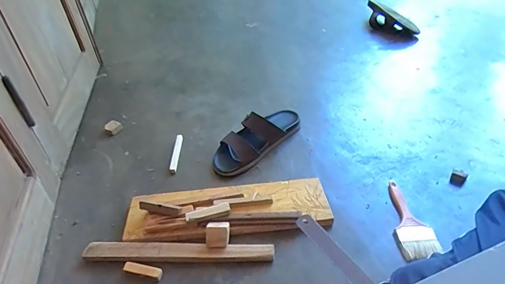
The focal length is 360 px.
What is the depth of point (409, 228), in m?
0.683
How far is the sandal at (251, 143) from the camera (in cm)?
88.2
